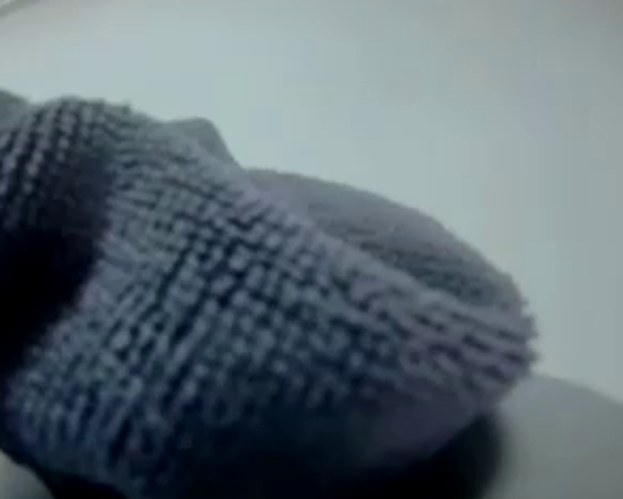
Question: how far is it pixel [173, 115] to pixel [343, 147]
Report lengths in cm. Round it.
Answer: 54 cm.

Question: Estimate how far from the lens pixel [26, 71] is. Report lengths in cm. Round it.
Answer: 97 cm.

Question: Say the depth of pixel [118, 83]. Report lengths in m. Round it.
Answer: 0.91 m.

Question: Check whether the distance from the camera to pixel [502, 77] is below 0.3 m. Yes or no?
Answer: No.

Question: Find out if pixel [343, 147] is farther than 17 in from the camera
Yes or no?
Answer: Yes.

